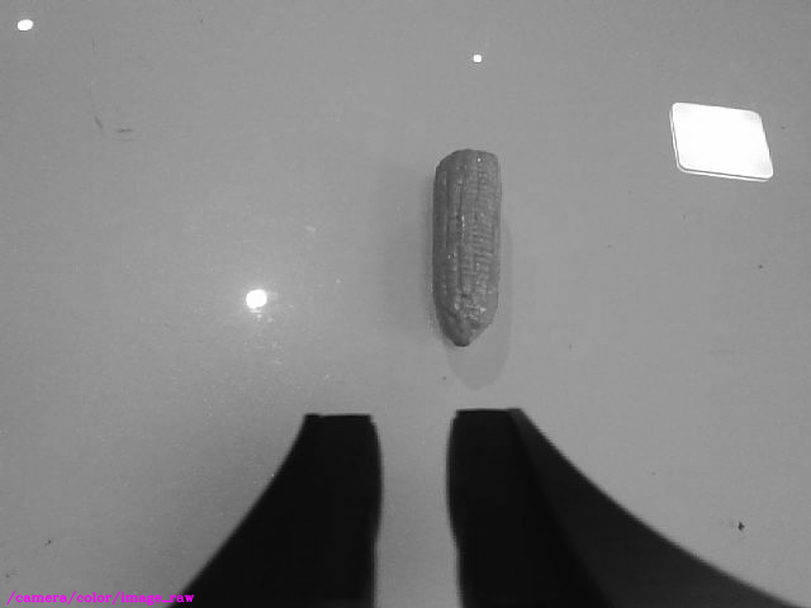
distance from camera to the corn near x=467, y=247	36.3 centimeters
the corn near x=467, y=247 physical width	4.1 centimeters
